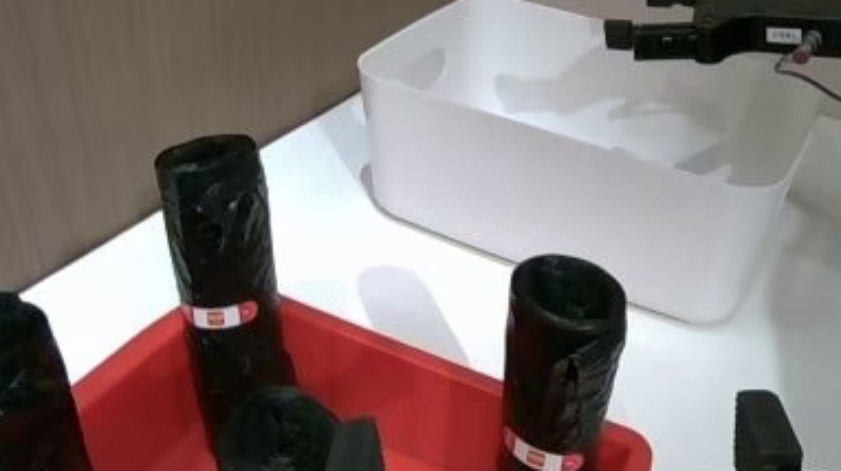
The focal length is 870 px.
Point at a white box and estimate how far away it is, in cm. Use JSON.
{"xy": [522, 139], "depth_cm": 53.6}
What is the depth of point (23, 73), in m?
0.493
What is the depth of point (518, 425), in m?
0.338
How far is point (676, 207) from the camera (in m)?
0.510
